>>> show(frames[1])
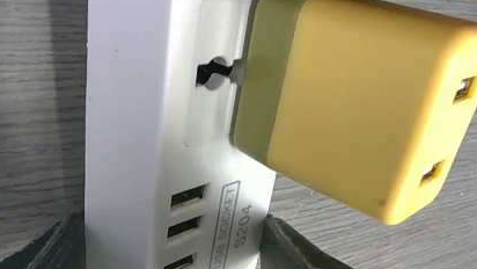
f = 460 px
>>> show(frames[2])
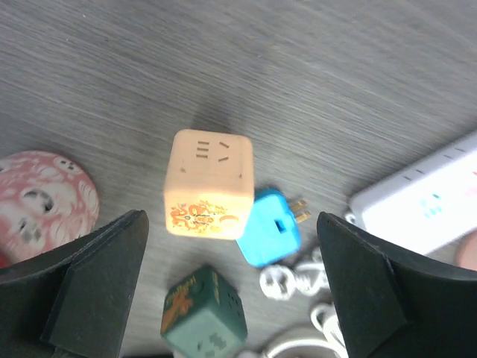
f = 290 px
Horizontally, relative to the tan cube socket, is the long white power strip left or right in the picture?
right
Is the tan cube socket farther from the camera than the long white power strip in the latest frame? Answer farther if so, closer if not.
closer
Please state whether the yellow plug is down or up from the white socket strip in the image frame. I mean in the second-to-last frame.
down
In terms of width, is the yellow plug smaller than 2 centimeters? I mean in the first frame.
No.
